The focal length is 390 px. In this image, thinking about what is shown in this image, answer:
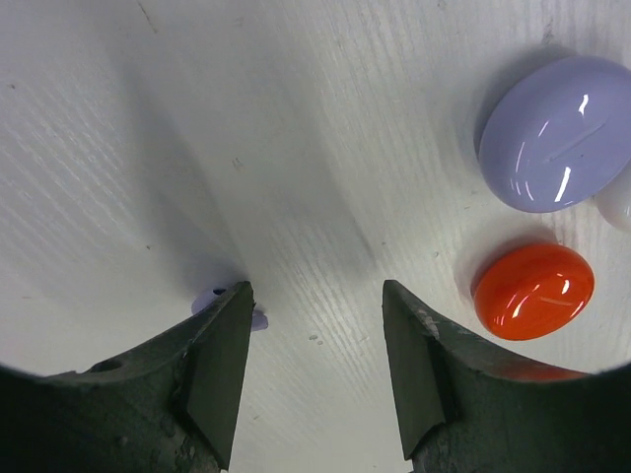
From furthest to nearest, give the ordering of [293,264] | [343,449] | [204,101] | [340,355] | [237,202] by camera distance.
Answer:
[343,449]
[340,355]
[293,264]
[237,202]
[204,101]

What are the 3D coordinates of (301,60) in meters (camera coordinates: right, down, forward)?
(-0.005, -0.047, 0.102)

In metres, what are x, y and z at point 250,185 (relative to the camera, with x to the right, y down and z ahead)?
(-0.022, -0.016, 0.122)

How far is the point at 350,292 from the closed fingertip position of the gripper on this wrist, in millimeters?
18

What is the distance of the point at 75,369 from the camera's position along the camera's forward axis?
6.20 inches

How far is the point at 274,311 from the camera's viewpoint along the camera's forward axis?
6.24 inches

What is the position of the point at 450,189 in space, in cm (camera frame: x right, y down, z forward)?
(4.6, -1.6, 13.7)

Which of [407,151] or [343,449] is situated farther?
[343,449]

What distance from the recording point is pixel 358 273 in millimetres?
154

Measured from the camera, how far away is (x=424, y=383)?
0.09 m

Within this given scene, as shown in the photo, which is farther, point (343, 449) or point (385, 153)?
point (343, 449)

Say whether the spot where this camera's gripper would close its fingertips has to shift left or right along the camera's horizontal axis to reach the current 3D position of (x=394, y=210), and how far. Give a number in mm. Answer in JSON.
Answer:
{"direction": "right", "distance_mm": 29}

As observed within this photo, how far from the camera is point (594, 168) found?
11.9cm

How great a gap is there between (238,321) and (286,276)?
0.03 m

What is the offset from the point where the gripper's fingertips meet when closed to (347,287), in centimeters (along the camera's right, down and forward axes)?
(1.3, 0.2, 0.9)

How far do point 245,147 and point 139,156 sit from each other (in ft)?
0.10

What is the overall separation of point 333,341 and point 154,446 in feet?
0.39

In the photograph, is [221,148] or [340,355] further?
[340,355]

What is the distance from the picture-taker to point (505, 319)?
16.0 centimetres

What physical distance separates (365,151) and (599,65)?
0.07 m

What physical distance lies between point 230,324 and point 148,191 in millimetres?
48

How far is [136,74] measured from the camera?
0.319 feet

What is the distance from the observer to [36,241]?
0.12 meters

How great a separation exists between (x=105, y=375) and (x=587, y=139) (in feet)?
0.44

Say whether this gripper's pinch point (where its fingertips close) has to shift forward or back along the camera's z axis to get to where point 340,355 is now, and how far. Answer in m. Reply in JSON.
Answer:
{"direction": "forward", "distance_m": 0.036}

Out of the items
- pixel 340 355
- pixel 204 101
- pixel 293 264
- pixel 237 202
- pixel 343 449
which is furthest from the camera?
pixel 343 449

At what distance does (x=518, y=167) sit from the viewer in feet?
0.38
